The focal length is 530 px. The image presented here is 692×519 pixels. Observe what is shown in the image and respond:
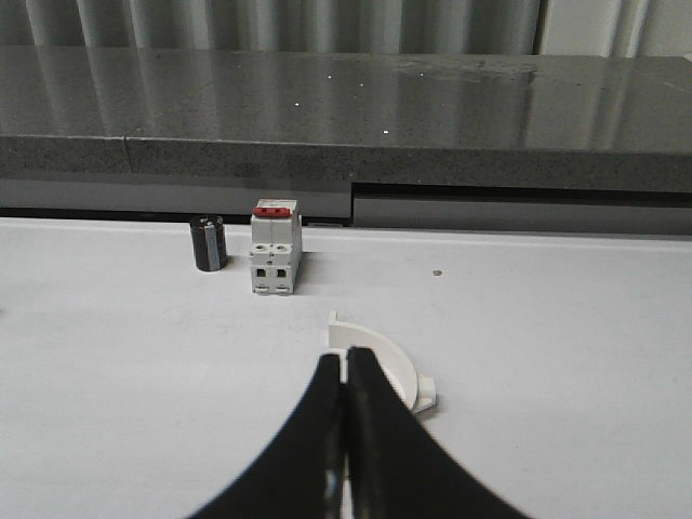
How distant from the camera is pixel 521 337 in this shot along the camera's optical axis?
0.411 metres

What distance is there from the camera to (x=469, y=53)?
105.2cm

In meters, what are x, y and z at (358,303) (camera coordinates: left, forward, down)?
(-0.013, 0.452, 0.048)

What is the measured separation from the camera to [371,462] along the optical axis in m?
0.076

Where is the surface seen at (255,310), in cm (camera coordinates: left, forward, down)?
(7.2, 44.2, 5.3)

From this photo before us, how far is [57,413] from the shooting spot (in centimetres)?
34.4

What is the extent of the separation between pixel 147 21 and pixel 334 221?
73.7 cm

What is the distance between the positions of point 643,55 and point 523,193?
2.213 feet

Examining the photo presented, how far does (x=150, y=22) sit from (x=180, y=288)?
797 mm

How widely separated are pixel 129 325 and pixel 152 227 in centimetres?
17.5

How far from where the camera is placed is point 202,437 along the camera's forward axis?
32.7cm

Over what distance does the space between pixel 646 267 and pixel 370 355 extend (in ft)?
1.586

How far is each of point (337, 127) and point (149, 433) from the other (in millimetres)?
367

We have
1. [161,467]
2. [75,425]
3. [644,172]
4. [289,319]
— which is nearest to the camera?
[161,467]

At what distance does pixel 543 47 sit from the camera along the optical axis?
3.432 feet

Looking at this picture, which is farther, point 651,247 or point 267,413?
point 651,247

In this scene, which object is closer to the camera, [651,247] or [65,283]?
[65,283]

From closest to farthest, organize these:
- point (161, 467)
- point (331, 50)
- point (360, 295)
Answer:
point (161, 467)
point (360, 295)
point (331, 50)

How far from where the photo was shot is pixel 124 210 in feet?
1.957

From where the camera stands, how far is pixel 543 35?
103.8cm

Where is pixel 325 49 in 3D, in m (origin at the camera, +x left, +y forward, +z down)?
(0.033, 1.052, -0.389)

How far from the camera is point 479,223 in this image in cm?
56.9

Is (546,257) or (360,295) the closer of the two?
(360,295)
